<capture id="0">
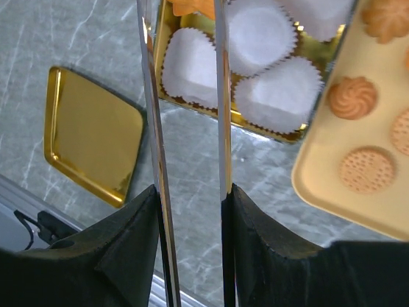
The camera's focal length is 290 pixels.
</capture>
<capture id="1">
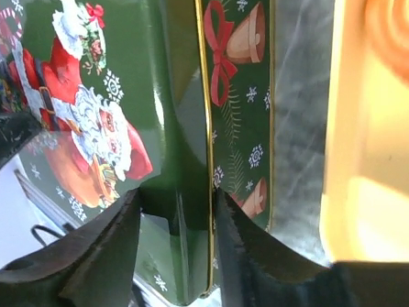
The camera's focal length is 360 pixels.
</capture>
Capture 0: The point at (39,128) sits 0.493m from the camera.
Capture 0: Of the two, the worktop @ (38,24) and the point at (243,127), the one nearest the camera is the point at (243,127).
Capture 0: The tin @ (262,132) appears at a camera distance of 0.289m.
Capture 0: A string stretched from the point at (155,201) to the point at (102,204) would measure 0.401m.
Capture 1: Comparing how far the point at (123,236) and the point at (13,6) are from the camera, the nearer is the point at (123,236).
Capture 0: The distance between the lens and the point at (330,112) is 0.290m.
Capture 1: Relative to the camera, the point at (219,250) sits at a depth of 0.138m.
